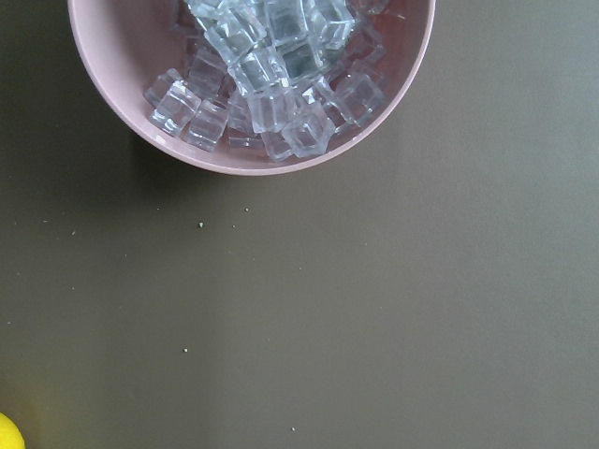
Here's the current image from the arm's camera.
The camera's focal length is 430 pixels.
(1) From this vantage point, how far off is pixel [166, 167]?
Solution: around 0.334 metres
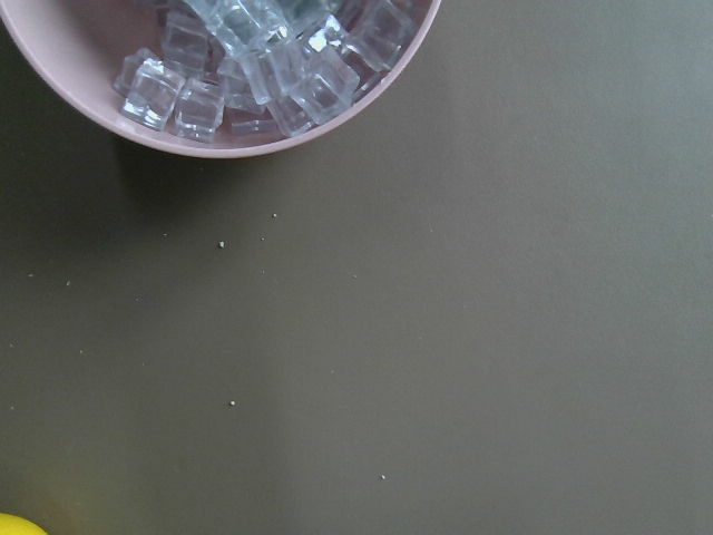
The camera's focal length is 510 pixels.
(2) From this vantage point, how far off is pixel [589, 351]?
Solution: around 0.322 metres
